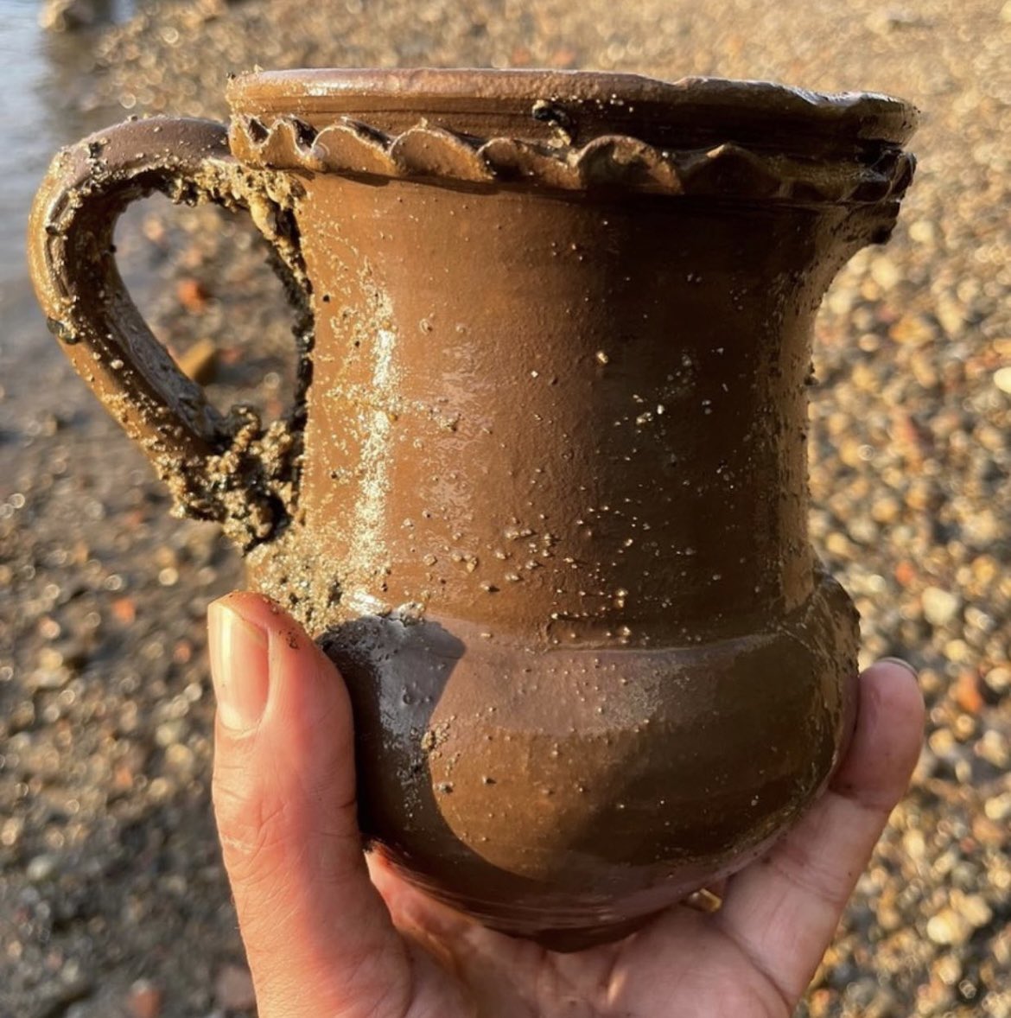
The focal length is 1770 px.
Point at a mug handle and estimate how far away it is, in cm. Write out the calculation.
Position in the image: (123, 337)
Edge pixels: (108, 130), (243, 544)
Span in pixels = sqrt((243 - 108)^2 + (544 - 130)^2) = 435 px
Actual span: about 6.8 cm
Depth = focal length * actual span / span in pixels = 1770 * 6.8 / 435 = 27.7 cm
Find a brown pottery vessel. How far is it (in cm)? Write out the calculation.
Position in the image: (525, 449)
Edge pixels: (378, 76), (690, 888)
Span in pixels = sqrt((690 - 378)^2 + (888 - 76)^2) = 870 px
Actual span: about 12.2 cm
Depth = focal length * actual span / span in pixels = 1770 * 12.2 / 870 = 24.8 cm
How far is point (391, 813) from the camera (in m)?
0.254
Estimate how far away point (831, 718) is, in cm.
26.7
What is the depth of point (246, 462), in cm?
28.0
